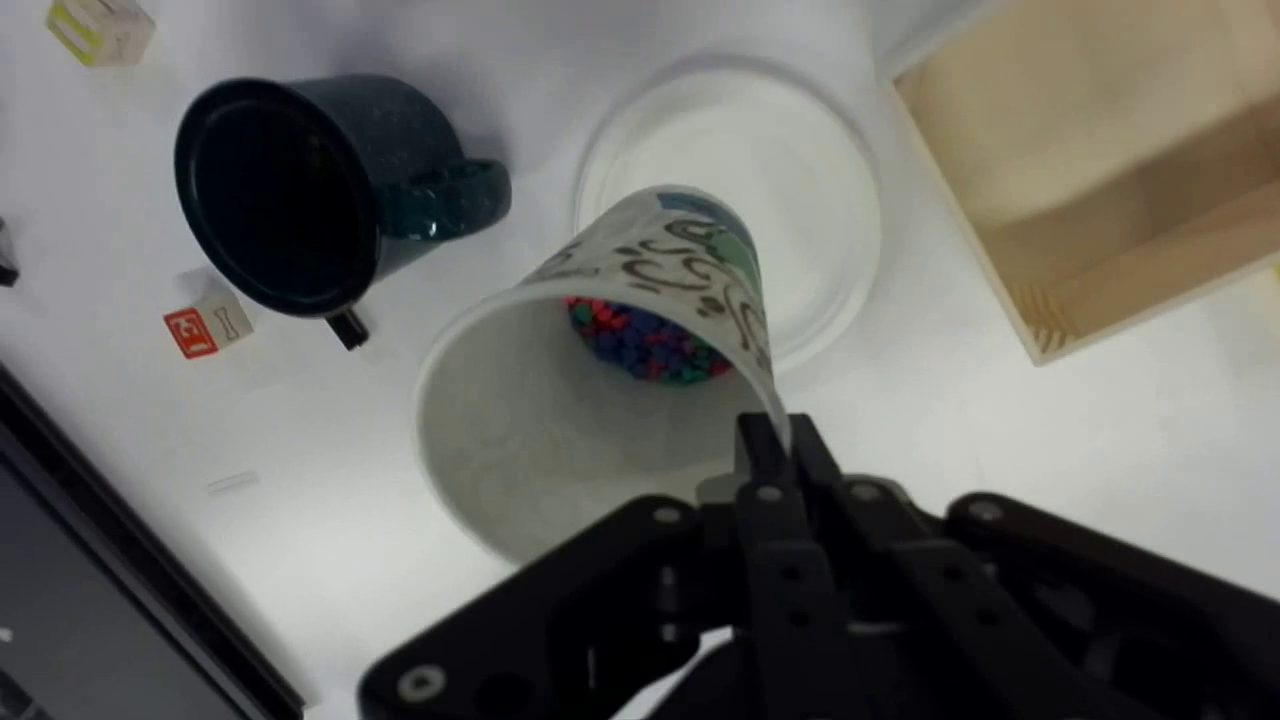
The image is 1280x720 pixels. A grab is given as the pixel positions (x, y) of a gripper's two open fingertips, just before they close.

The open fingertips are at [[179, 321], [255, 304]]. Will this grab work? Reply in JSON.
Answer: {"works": true}

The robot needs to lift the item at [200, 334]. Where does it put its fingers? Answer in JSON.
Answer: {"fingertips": [[202, 282], [235, 353]]}

